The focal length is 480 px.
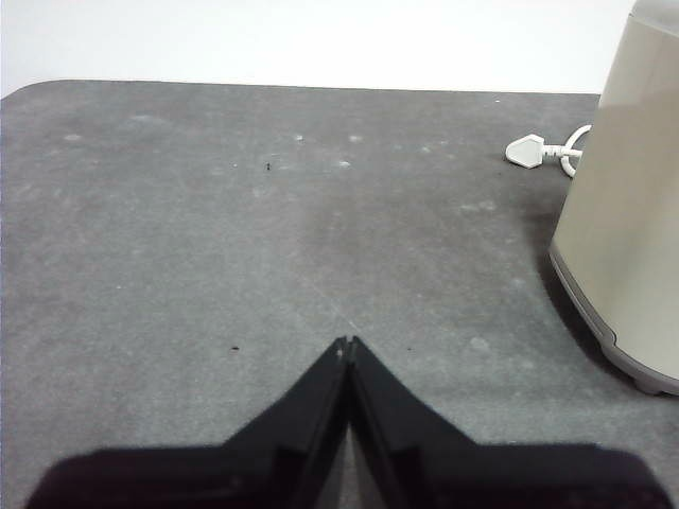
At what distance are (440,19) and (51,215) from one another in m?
0.542

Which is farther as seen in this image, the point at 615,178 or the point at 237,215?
the point at 237,215

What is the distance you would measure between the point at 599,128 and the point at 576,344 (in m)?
0.129

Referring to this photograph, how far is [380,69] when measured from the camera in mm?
697

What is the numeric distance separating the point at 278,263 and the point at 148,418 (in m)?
0.141

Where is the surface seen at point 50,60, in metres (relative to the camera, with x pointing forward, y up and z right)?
(0.667, 0.269, -0.411)

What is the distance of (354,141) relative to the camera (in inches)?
21.41

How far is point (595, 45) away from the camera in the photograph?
69.2 cm

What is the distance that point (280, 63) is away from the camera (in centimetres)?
68.5

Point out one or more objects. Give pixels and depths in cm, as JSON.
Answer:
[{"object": "white plug", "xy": [530, 152], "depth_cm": 50.7}]

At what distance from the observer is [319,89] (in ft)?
2.278

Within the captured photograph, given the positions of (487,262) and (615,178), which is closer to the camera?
(615,178)

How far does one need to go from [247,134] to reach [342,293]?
0.295m

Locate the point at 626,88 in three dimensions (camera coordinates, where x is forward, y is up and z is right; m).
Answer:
(0.254, 0.088, 0.146)

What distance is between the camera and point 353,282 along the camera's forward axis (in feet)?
1.096

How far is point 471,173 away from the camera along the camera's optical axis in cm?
48.9

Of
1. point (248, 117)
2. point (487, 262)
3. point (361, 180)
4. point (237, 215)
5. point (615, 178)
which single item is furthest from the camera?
point (248, 117)

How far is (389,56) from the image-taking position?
0.688 m
